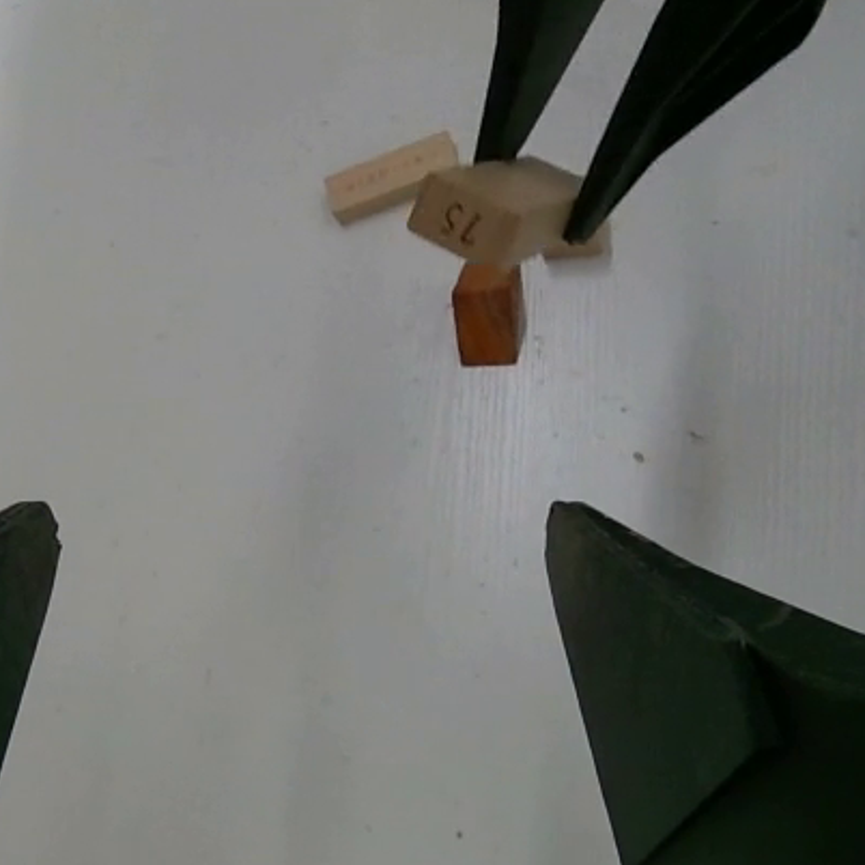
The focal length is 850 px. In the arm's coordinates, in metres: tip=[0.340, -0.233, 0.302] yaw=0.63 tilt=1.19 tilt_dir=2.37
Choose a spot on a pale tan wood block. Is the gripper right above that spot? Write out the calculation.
Pale tan wood block: at (386, 181)
Spot straight below the gripper: (539, 610)
Gap right in the picture ~ -0.064 m
Gap up in the picture ~ 0.233 m
Picture right, in the arm's axes = (cos(yaw), sin(yaw)) = (cos(0.63), sin(0.63)) = (0.808, 0.589)
Picture up, in the arm's axes = (-sin(yaw), cos(yaw)) = (-0.589, 0.808)
Move = gap right * picture right + gap up * picture up = -0.064 * (0.808, 0.589) + 0.233 * (-0.589, 0.808) = (-0.189, 0.151) m
Goal = tip + move = (0.340, -0.233) + (-0.189, 0.151) = (0.151, -0.082) m
Length of the move = sqrt((-0.189)**2 + 0.151**2) = 0.242 m
Lined up (within 0.02 m)? 0.242 >= 0.02, so no
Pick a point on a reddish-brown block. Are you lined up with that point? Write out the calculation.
Reddish-brown block: at (489, 306)
Spot straight below the gripper: (539, 610)
Gap right in the picture ~ -0.010 m
Gap up in the picture ~ 0.147 m
Picture right, in the arm's axes = (cos(yaw), sin(yaw)) = (cos(0.63), sin(0.63)) = (0.808, 0.589)
Picture up, in the arm's axes = (-sin(yaw), cos(yaw)) = (-0.589, 0.808)
Move = gap right * picture right + gap up * picture up = -0.010 * (0.808, 0.589) + 0.147 * (-0.589, 0.808) = (-0.095, 0.113) m
Goal = tip + move = (0.340, -0.233) + (-0.095, 0.113) = (0.245, -0.120) m
Length of the move = sqrt((-0.095)**2 + 0.113**2) = 0.148 m
Lined up (within 0.02 m)? 0.148 >= 0.02, so no
